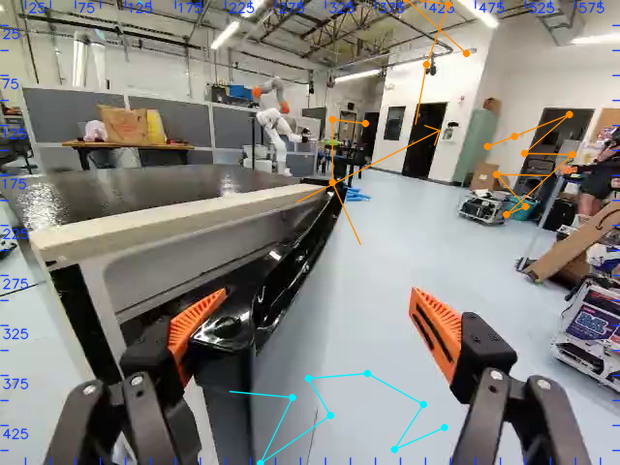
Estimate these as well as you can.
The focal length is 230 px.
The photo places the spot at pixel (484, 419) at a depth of 0.09 metres.
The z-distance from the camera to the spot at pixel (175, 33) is 4.99 metres.
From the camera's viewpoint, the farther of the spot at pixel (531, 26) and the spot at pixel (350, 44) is the spot at pixel (350, 44).
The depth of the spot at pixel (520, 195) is 3.93 metres.
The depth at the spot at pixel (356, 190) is 4.19 metres.
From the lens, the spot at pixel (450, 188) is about 6.04 metres away.
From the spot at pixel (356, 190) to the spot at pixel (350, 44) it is 5.52 metres.
